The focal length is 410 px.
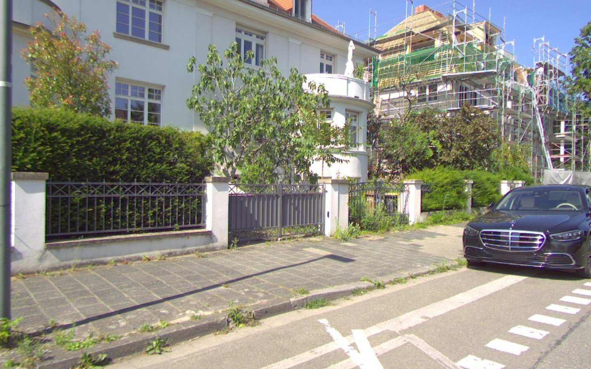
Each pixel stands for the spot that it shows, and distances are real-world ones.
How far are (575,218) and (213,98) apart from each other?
40.4 ft

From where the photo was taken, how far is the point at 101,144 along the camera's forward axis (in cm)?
656

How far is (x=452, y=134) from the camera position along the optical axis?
24.5 metres

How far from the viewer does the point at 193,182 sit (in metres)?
7.80

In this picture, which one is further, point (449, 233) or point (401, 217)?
point (401, 217)

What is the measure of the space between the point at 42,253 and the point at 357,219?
7.66m

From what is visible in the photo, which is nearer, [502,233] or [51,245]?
[51,245]

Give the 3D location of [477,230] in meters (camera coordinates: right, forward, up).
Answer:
(3.32, 7.74, -0.81)

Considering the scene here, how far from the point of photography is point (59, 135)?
6.02 m

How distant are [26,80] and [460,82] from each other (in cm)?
2663

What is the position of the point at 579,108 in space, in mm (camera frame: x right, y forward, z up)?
(25072, 37763, 6509)

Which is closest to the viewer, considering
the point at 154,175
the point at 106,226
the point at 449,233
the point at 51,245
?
the point at 51,245

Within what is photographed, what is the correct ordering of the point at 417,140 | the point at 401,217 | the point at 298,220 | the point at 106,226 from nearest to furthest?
1. the point at 106,226
2. the point at 298,220
3. the point at 401,217
4. the point at 417,140

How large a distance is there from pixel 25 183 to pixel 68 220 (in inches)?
36.9

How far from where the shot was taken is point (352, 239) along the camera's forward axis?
32.0ft

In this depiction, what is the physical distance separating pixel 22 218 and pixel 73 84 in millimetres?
3934

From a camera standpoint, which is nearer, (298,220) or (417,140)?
(298,220)

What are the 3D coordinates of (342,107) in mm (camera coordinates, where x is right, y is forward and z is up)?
(2106, 18574, 3326)

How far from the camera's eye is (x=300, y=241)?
9.04 meters

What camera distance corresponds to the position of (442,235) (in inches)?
437

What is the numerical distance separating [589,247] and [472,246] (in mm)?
1673

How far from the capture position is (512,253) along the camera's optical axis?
6.99 metres

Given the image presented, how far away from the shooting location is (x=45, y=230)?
5.95 metres
